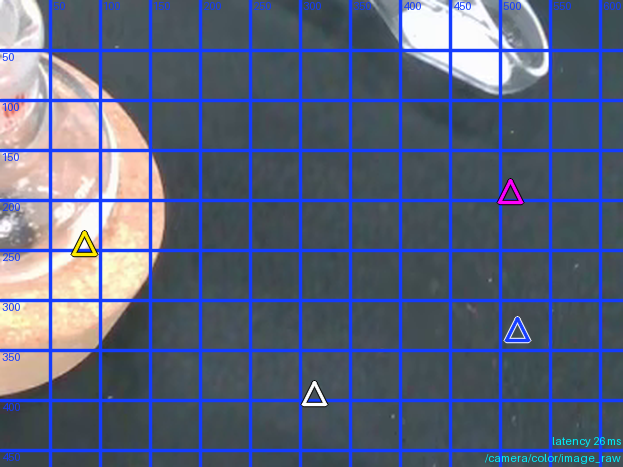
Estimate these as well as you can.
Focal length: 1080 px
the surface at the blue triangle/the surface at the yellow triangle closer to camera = surface at the yellow triangle
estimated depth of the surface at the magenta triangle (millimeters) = 350
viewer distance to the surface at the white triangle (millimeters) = 277
